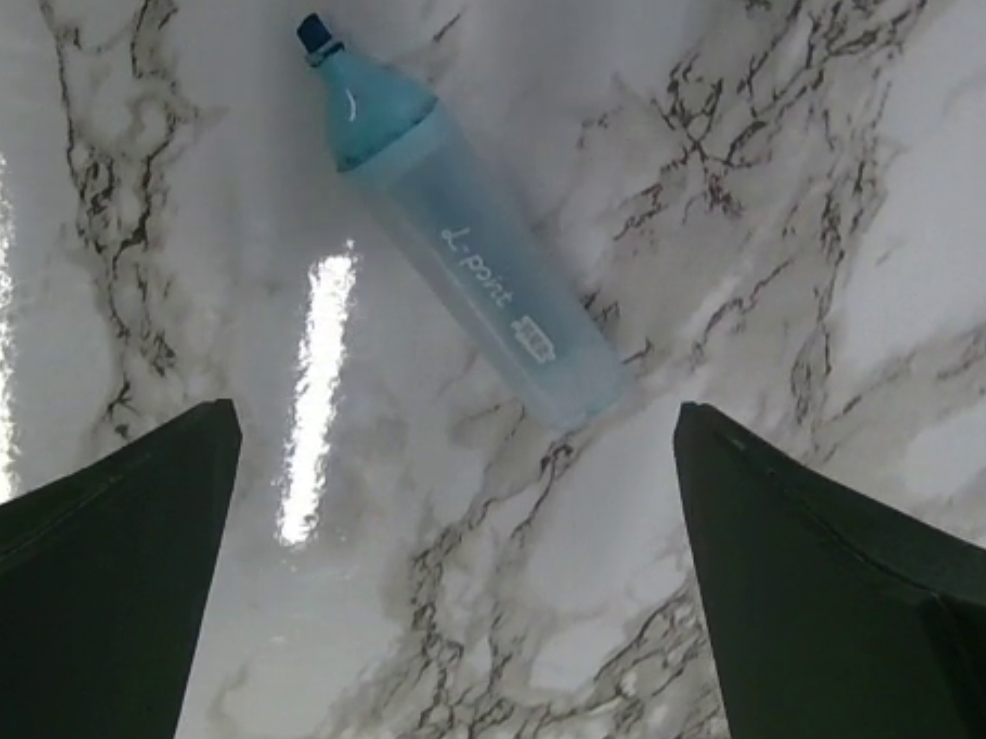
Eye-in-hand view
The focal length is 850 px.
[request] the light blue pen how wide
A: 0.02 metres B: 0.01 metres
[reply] A
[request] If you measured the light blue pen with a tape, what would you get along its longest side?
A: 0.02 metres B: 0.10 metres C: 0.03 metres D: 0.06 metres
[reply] B
